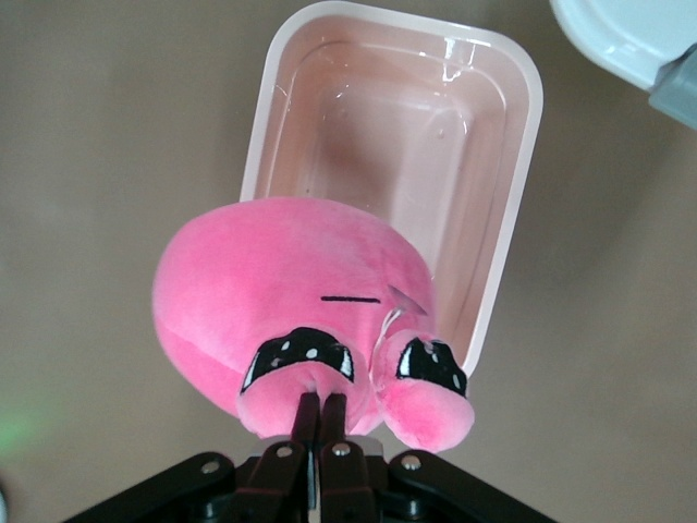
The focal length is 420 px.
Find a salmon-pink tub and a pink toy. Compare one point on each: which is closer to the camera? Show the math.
Salmon-pink tub: pixel (400, 117), depth ≈ 49.1 cm
Pink toy: pixel (286, 299), depth ≈ 20.0 cm
Depths: 20.0 < 49.1
Closer to the camera: pink toy
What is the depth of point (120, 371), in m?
0.543
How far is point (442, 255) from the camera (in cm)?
50.5
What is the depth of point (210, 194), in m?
0.509
